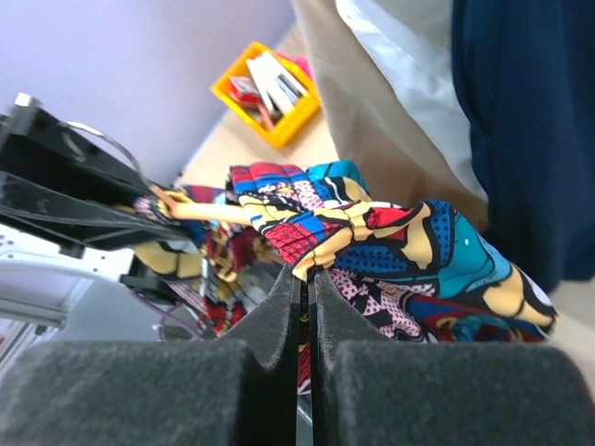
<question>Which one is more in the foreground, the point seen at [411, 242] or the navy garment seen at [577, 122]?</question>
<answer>point seen at [411, 242]</answer>
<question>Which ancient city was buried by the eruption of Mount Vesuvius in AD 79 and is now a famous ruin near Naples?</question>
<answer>Pompeii</answer>
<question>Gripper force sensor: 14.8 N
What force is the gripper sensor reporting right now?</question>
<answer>14.8 N</answer>
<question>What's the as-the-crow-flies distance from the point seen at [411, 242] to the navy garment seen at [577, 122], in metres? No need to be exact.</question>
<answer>0.14</answer>
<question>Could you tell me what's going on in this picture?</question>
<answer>A dark gripper is close to a bunched-up, brightly patterned cloth on a work surface, with plainer fabrics and a small tray of items nearby.</answer>
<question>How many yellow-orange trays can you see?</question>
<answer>There is one yellow-orange tray.</answer>
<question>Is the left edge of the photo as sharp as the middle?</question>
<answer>No, the left edge looks blurrier than the middle.</answer>
